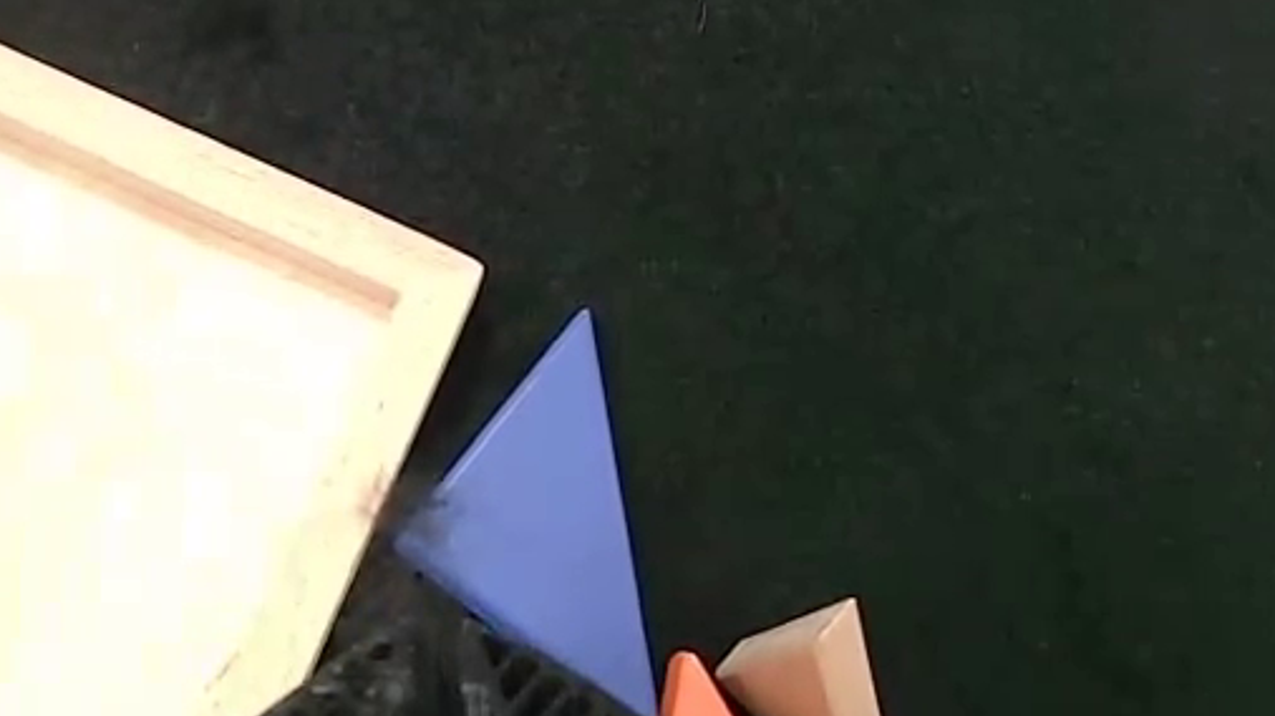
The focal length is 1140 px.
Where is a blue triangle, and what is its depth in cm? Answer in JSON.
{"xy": [525, 528], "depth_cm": 16.7}
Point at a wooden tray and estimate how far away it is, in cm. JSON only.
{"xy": [167, 351], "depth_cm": 17.2}
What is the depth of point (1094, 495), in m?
0.198
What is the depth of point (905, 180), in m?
0.204
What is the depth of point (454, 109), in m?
0.191
